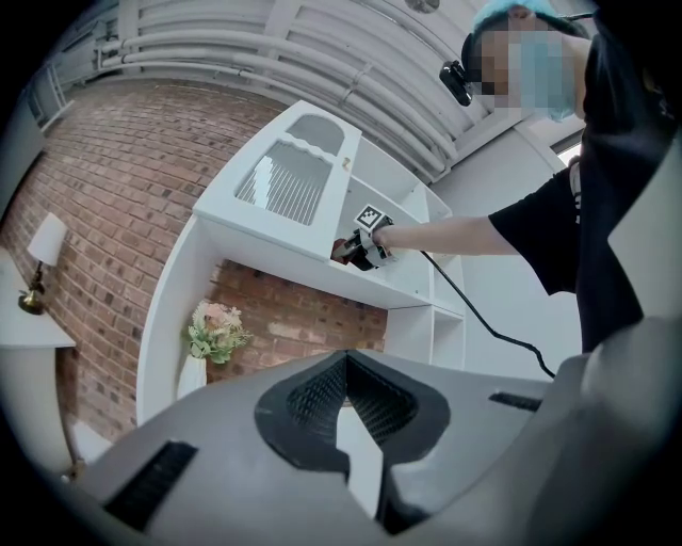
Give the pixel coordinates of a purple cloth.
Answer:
I don't see the purple cloth anywhere in the frame.
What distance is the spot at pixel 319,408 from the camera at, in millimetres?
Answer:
70 millimetres.
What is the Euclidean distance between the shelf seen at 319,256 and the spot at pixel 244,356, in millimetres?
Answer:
460 millimetres.
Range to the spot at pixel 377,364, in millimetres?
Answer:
85 millimetres.
